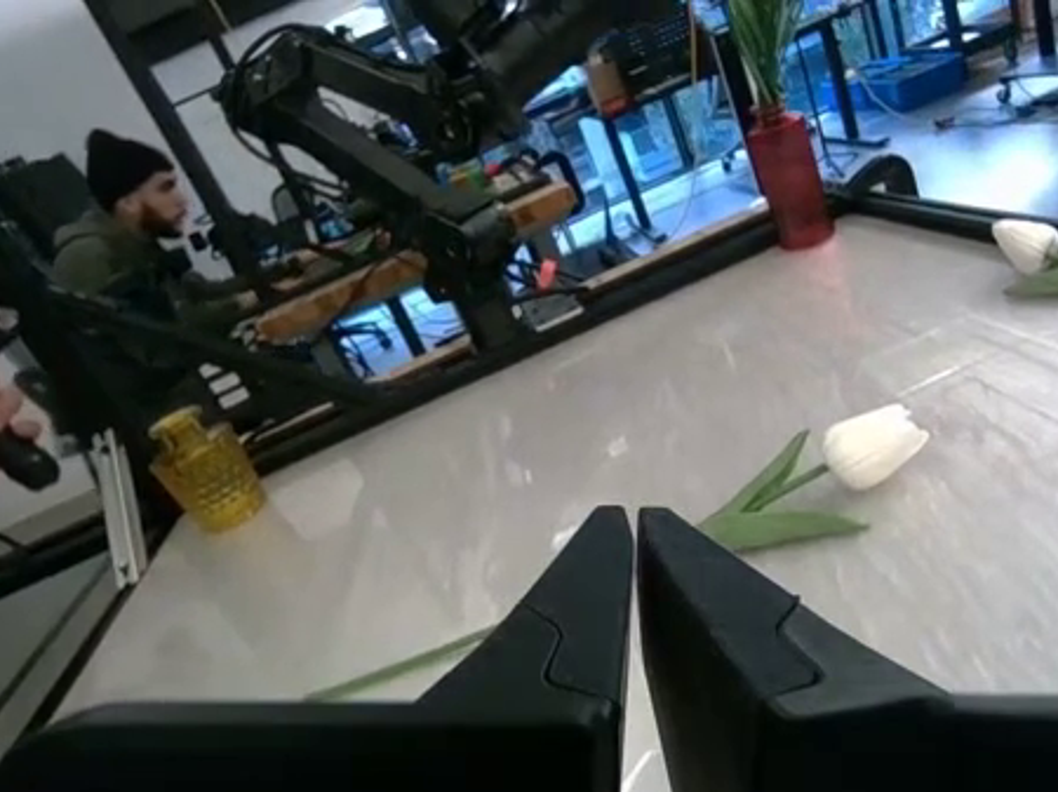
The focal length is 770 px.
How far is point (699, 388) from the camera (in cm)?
54.0
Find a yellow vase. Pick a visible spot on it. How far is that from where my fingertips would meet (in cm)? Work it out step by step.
Where the fingertips would meet: at (652, 548), depth ~ 10.9 cm
Yellow vase: at (205, 471), depth ~ 63.7 cm
Forward = object depth - fingertip depth = 63.7 - 10.9 = 52.8 cm
Right of the fingertips ~ -32.3 cm
Down from the fingertips ~ 2.6 cm
Total distance = sqrt(forward**2 + right**2 + down**2) = sqrt(52.8**2 + (-32.3)**2 + 2.6**2) = 62.0 cm
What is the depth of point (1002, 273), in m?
0.513
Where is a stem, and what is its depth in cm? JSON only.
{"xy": [809, 473], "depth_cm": 38.2}
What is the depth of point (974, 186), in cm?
317.7
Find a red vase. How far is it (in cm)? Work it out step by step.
Position in the image: (779, 144)
Edge pixels: (759, 184), (816, 169)
Span in the image = sqrt((816 - 759)**2 + (184 - 169)**2) = 59 px
Physical span ~ 4.8 cm
Depth = focal length * physical span / span in the image = 770 * 4.8 / 59 = 62.6 cm
